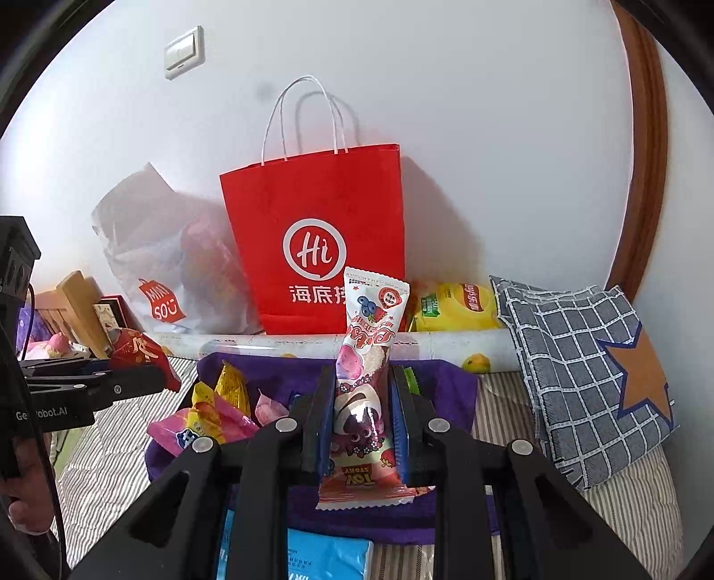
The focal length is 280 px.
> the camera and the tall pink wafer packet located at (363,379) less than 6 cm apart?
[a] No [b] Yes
a
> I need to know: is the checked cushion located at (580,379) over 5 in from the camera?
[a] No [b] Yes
b
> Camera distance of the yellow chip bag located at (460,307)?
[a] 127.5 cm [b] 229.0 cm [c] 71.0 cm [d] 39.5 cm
d
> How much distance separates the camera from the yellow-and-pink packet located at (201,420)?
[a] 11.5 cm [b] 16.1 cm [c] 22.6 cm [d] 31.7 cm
c
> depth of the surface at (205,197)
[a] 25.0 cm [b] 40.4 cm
b
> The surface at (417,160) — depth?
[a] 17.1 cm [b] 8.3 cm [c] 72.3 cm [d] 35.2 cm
d
